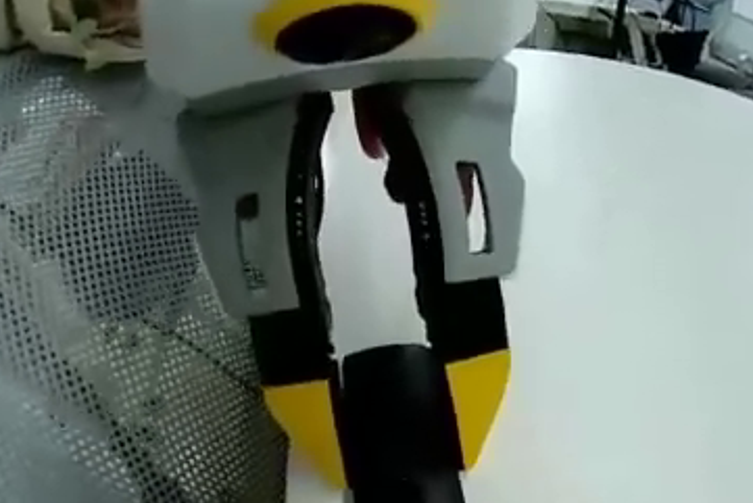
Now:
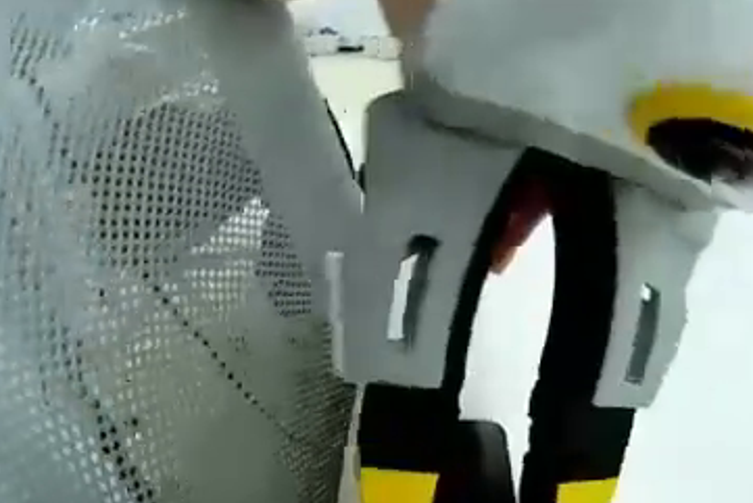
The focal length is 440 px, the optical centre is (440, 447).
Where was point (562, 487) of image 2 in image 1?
[450, 368]
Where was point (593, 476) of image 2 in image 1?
[479, 351]
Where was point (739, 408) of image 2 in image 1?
[704, 284]
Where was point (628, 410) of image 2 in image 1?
[489, 280]
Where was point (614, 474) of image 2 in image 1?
[502, 347]
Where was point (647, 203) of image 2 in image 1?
[428, 93]
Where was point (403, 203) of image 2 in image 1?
[226, 177]
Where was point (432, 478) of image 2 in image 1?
[322, 386]
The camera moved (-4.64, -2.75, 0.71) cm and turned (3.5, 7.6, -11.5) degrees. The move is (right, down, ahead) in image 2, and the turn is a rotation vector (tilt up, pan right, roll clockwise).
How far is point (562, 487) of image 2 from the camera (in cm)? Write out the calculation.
Same point in image 1: (450, 368)
Lens distortion: small
Corrected for the turn = (450, 368) rotated by (-3.5, -7.6, 11.5) degrees = (405, 393)
Shift in x = 405 - 562 = -157 px
Pixels from centre = 405 - 440 = -35 px
Depth = (focal length · move right - pixels from centre · move ahead) / shift = (440 · (-4.64) - (-35) · 0.71) / (-157) = (-2041.6 - (-24.85)) / (-157) = -2016.75 / (-157) = 12.8 cm
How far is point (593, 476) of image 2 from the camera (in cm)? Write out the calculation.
Same point in image 1: (479, 351)
Lens distortion: small
Corrected for the turn = (479, 351) rotated by (-3.5, -7.6, 11.5) degrees = (436, 383)
Shift in x = 436 - 593 = -157 px
Pixels from centre = 436 - 440 = -4 px
Depth = (focal length · move right - pixels from centre · move ahead) / shift = (440 · (-4.64) - (-4) · 0.71) / (-157) = (-2041.6 - (-2.84)) / (-157) = -2038.76 / (-157) = 13.0 cm
